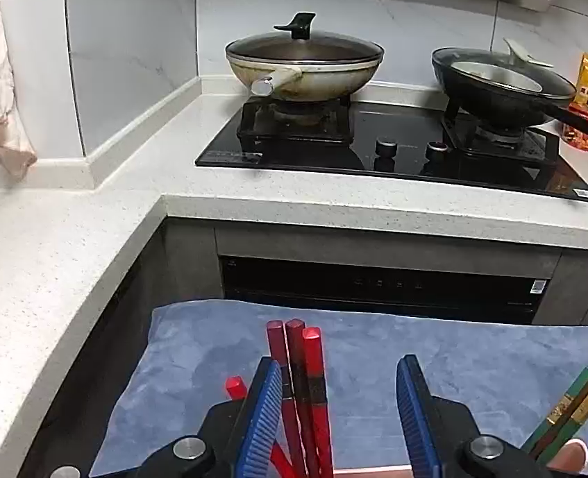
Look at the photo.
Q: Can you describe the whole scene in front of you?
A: You are in a kitchen with a pale speckled counter and a black gas hob holding two lidded pans. Closer to you is a blue-grey cloth-like surface, with red and dark red sticks standing up between your gripper's fingers. Some green and brown sticks are visible at the right edge.
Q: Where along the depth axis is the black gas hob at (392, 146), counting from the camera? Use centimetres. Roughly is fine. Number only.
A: 73
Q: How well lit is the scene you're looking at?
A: Brightly and fairly evenly lit
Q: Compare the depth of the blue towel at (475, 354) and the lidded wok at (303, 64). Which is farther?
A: lidded wok
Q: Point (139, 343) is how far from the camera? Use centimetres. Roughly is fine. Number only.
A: 62
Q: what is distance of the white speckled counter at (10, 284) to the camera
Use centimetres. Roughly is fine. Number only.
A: 47
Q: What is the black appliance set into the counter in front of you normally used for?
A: It is a gas hob, used for heating pans to cook food.
